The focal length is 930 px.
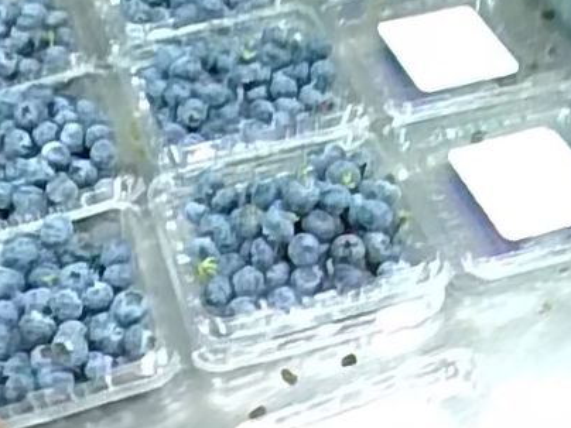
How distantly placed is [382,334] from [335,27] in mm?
236

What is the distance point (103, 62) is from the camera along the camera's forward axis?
0.56 m

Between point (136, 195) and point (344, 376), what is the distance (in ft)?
0.49

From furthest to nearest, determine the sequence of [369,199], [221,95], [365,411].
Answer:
1. [221,95]
2. [369,199]
3. [365,411]

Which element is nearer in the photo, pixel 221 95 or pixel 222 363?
pixel 222 363

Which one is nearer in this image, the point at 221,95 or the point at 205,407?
the point at 205,407

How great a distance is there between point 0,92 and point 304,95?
0.18 meters

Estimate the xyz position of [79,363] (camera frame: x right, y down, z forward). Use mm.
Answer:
(-91, 66, 411)

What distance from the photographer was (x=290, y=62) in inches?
21.50

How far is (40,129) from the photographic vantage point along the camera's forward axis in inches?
19.79

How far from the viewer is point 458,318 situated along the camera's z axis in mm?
450

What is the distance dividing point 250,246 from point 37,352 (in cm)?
10.9

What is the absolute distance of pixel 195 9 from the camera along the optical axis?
1.905ft

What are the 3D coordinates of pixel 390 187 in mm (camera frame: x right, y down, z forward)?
(51, -13, 454)

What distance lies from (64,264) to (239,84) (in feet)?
0.49

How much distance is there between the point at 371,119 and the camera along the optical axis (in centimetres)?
51.1

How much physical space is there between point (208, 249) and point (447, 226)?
0.12 meters

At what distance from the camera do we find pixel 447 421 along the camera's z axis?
0.41 meters

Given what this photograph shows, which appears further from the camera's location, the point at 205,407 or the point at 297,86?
the point at 297,86

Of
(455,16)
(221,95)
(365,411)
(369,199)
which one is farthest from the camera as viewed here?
(455,16)

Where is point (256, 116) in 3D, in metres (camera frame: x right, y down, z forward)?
(-0.016, -0.055, 0.528)

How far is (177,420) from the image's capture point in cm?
44.2

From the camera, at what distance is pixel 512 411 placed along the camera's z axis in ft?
1.36
